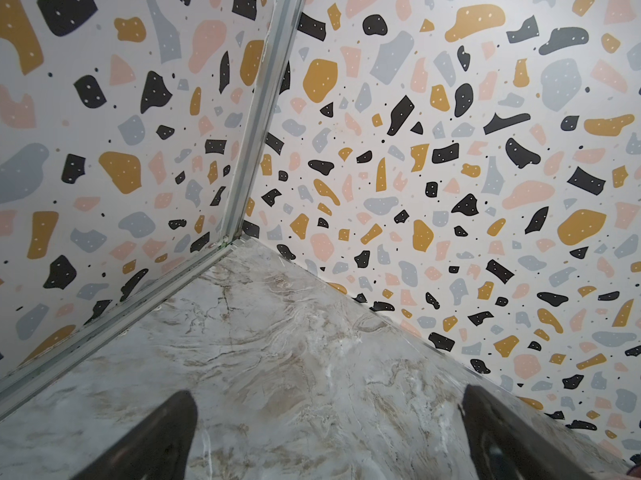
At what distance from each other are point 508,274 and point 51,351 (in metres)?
0.716

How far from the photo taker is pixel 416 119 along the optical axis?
45.8cm

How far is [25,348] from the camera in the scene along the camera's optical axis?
314mm

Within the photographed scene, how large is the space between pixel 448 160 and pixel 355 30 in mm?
248

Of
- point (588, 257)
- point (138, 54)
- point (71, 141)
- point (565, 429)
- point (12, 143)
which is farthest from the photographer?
point (565, 429)

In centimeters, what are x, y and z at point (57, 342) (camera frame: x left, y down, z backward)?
(33.2, 12.2, -35.0)

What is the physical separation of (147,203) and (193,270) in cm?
13.1

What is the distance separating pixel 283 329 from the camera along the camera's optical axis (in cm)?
44.6

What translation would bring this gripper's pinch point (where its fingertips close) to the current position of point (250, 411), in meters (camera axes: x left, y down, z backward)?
(0.088, 0.143, -0.236)

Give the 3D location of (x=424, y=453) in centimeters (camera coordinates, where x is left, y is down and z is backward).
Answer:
(-15.1, 28.7, -37.0)

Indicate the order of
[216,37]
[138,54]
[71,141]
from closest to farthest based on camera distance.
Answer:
[71,141], [138,54], [216,37]

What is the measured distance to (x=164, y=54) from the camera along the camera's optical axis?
12.47 inches

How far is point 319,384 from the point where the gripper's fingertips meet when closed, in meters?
0.333

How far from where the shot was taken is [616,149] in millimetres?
396

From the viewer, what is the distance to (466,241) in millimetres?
504

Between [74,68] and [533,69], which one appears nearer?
[74,68]

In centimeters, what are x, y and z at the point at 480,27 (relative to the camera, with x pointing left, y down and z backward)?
(-23.2, -28.6, -39.4)

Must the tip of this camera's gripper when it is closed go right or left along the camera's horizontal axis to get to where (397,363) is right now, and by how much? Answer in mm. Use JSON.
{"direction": "right", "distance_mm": 141}

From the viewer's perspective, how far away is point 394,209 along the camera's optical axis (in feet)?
1.714

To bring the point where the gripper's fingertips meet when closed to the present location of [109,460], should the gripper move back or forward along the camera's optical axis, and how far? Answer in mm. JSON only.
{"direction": "back", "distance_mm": 27}

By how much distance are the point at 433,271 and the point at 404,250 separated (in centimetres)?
7.1

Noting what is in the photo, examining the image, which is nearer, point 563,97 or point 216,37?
point 216,37

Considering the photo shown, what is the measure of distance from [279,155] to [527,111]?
42.4cm

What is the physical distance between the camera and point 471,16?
1.289ft

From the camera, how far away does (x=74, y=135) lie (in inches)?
10.68

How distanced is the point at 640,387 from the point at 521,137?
53.3 cm

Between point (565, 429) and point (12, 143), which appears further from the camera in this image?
point (565, 429)
